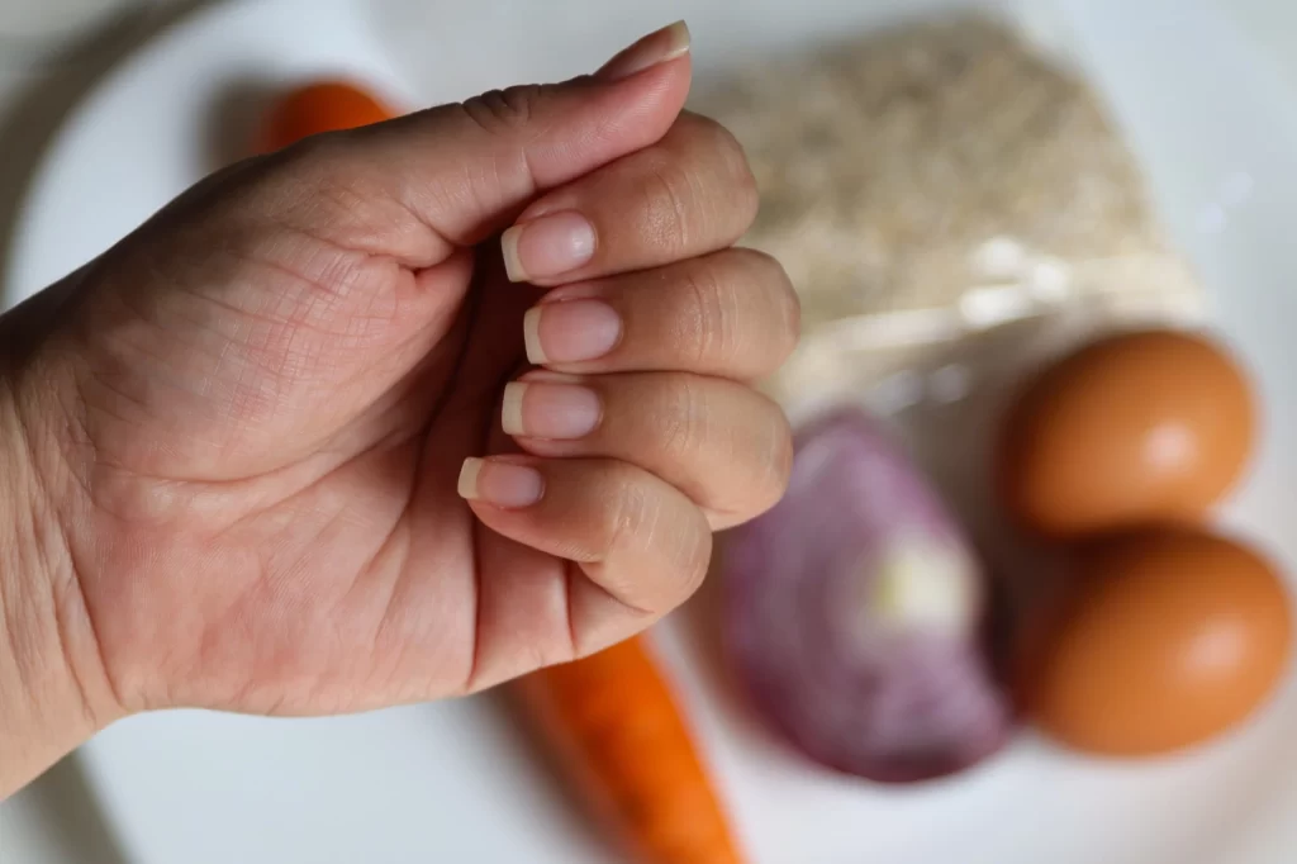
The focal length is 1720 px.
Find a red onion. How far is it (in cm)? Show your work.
Location: (864, 615)
Endpoints: (807, 431), (918, 778)
Apparent span = sqrt((918 - 807)^2 + (778 - 431)^2) = 364 px
True span ≈ 7.7 cm
Depth = focal length * true span / apparent span = 1720 * 7.7 / 364 = 36.4 cm
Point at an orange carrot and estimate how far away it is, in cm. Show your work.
Location: (318, 113)
Endpoints: (260, 129), (376, 99)
Apparent span = sqrt((376 - 260)^2 + (129 - 99)^2) = 120 px
True span ≈ 2.6 cm
Depth = focal length * true span / apparent span = 1720 * 2.6 / 120 = 37.3 cm
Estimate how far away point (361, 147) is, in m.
0.26
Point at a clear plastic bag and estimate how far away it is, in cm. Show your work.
Location: (941, 213)
Endpoints: (693, 104), (1198, 311)
Apparent span = sqrt((1198 - 693)^2 + (311 - 104)^2) = 546 px
True span ≈ 11.9 cm
Depth = focal length * true span / apparent span = 1720 * 11.9 / 546 = 37.5 cm
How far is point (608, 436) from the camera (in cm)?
26.7
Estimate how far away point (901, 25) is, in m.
0.40
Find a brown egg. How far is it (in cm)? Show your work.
Location: (1126, 435)
Endpoints: (1002, 484), (1248, 390)
Apparent span = sqrt((1248 - 1002)^2 + (484 - 390)^2) = 263 px
True span ≈ 5.4 cm
Depth = focal length * true span / apparent span = 1720 * 5.4 / 263 = 35.3 cm
